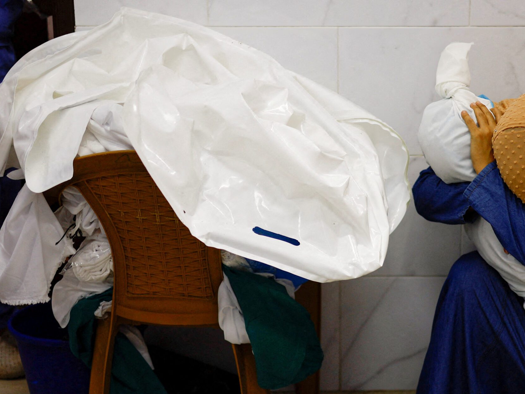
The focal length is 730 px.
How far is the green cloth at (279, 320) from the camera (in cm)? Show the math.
Opposite edges: (239, 269), (276, 389)
True span ≈ 28.0 cm
Span in the image = sqrt((276 - 239)^2 + (389 - 269)^2) = 126 px
Distance from the camera = focal length * true span / span in the image = 730 * 28.0 / 126 = 162.2 cm
